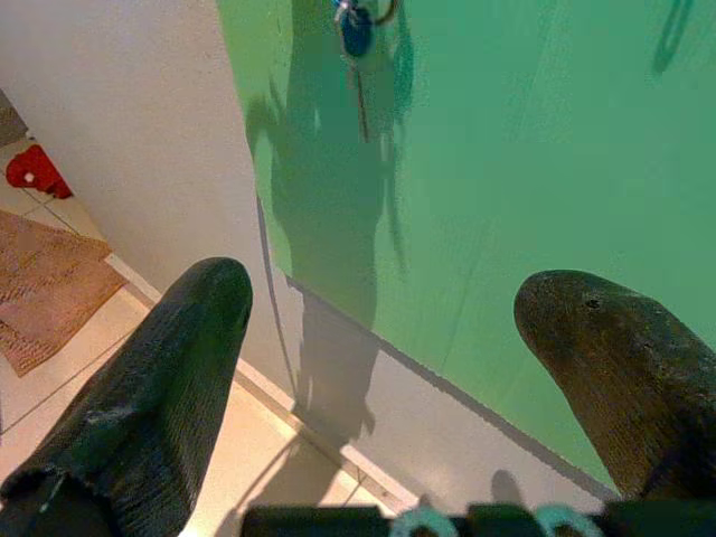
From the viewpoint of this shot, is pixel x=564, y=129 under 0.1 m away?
No

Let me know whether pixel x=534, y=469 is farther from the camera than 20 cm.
Yes

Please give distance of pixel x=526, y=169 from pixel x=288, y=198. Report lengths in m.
0.167

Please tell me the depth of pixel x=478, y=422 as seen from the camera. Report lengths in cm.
34.1

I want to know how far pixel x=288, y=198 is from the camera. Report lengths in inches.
11.6

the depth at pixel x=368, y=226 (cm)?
25.6

